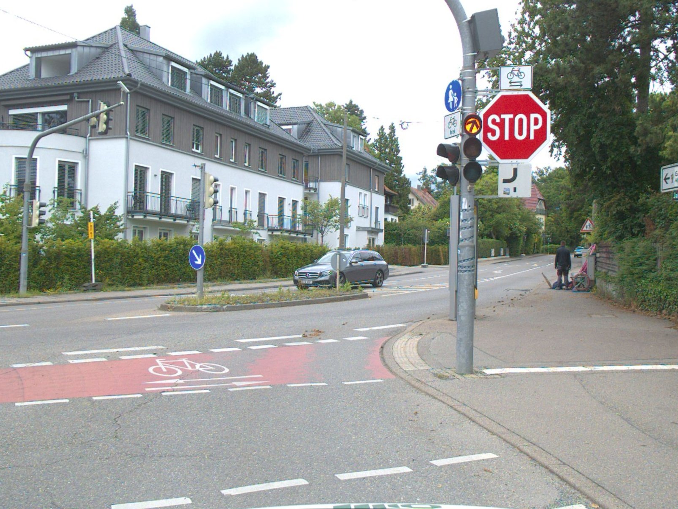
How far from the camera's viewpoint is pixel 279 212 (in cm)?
5078

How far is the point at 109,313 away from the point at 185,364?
825cm

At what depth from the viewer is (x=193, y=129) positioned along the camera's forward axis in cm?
4067

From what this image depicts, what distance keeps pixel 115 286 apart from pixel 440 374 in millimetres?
21817

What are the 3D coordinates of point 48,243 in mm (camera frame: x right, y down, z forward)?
(-13592, -487, 32285)

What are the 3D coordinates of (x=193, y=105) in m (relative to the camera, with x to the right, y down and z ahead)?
(-8.41, -8.21, 39.79)

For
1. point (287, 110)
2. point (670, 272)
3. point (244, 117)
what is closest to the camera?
point (670, 272)

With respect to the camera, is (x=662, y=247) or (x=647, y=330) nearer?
(x=647, y=330)

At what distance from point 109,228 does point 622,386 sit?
31.6 m

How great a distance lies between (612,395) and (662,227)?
988 centimetres

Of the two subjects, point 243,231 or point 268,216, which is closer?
point 243,231

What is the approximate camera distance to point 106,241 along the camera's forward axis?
2804 cm

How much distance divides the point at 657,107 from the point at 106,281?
21151mm

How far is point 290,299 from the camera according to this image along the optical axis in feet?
63.2

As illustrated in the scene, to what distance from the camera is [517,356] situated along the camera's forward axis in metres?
10.2

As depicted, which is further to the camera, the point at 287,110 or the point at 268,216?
the point at 287,110

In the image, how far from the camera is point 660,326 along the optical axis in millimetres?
13445

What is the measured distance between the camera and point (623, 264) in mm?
17228

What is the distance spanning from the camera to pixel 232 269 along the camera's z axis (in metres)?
33.1

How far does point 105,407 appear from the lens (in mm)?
6695

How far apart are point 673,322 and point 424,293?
1144 cm

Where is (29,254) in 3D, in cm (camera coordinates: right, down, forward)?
(-1159, 1, 2582)

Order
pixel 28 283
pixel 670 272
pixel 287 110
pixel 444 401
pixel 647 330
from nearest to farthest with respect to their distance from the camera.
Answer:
pixel 444 401 → pixel 647 330 → pixel 670 272 → pixel 28 283 → pixel 287 110
